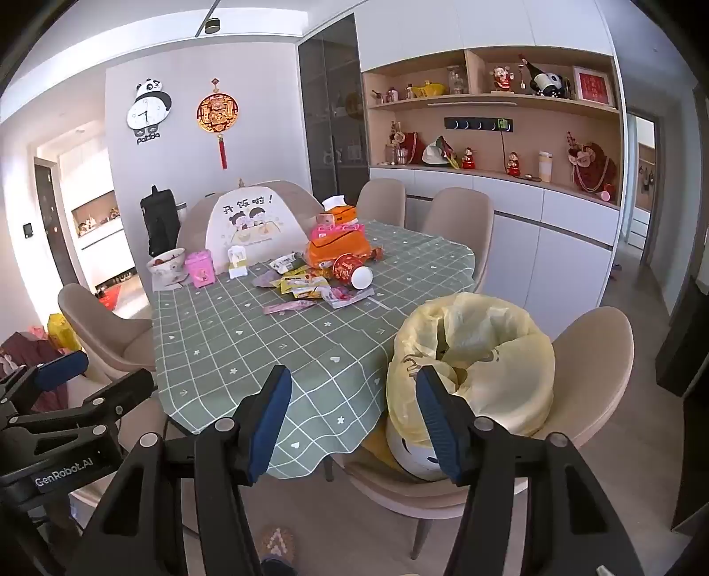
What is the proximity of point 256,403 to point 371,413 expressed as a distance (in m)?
0.392

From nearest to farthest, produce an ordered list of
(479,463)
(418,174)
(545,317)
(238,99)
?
(479,463) → (545,317) → (418,174) → (238,99)

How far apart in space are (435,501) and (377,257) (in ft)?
1.977

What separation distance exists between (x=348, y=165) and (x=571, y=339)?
2.052 m

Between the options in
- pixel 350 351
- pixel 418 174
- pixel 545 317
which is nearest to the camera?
pixel 350 351

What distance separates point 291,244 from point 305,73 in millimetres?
2158

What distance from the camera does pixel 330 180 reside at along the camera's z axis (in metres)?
2.248

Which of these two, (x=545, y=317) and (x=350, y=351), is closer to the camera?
(x=350, y=351)

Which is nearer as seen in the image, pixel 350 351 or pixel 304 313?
pixel 350 351

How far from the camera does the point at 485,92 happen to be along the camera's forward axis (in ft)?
3.513

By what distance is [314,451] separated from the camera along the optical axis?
428 millimetres

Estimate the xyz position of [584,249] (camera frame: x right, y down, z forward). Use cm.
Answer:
(110.1, -24.5, 92.7)

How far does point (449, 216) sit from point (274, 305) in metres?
1.034

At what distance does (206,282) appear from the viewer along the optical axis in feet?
2.333

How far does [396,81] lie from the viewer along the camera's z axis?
1544 millimetres

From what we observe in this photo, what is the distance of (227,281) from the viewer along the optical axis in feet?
2.382

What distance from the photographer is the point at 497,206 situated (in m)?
1.236

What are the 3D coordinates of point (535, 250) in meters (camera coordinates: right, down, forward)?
(0.941, -0.260, 1.151)

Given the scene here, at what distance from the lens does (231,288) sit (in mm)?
679

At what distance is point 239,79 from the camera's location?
1.610 m

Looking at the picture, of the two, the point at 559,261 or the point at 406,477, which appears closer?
the point at 406,477

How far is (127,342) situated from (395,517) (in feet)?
4.786

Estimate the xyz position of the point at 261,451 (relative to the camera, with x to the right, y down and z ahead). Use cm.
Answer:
(-3.2, 5.3, 8.1)
